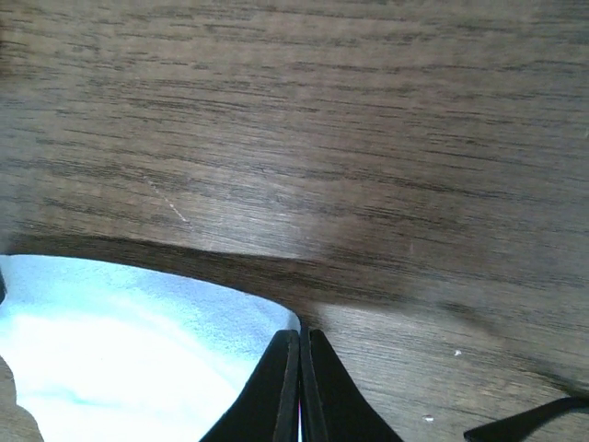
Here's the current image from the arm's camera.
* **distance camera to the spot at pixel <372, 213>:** 0.098 m
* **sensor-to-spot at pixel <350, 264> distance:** 0.105 m
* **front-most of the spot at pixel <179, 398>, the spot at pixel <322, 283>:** the spot at pixel <322, 283>
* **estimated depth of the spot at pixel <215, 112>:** 0.099 m
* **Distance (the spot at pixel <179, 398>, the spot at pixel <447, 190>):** 0.119 m
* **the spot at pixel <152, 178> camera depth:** 0.109 m
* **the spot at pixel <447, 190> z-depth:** 0.092 m
